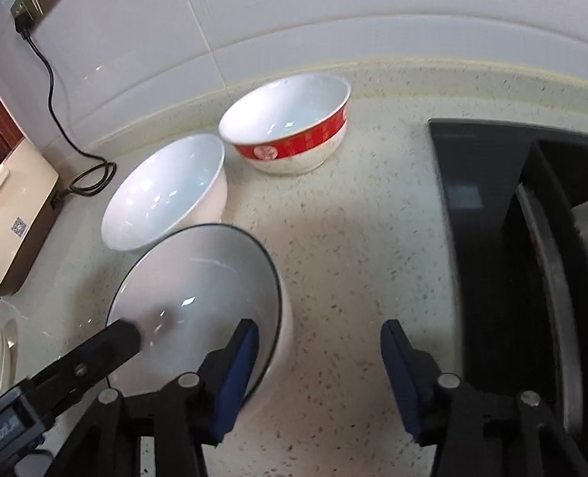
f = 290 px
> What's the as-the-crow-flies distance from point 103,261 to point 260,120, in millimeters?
224 mm
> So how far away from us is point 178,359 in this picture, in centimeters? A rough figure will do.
16 cm
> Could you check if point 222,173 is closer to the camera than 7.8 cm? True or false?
false
